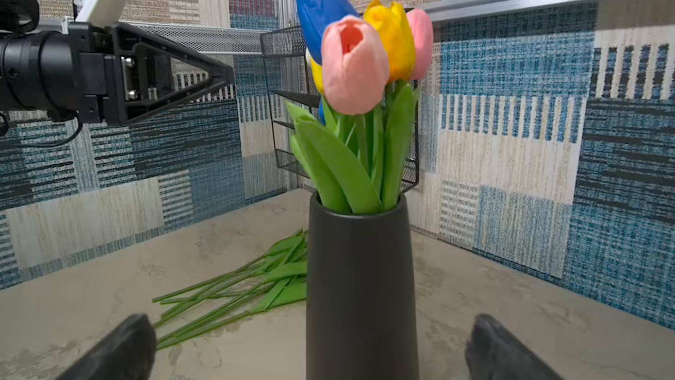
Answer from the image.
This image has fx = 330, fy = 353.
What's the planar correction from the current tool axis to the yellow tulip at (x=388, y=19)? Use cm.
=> 4.5 right; 6.6 up
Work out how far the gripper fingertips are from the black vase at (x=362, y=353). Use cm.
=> 15.3
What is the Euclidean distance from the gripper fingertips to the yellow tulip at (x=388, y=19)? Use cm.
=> 15.2
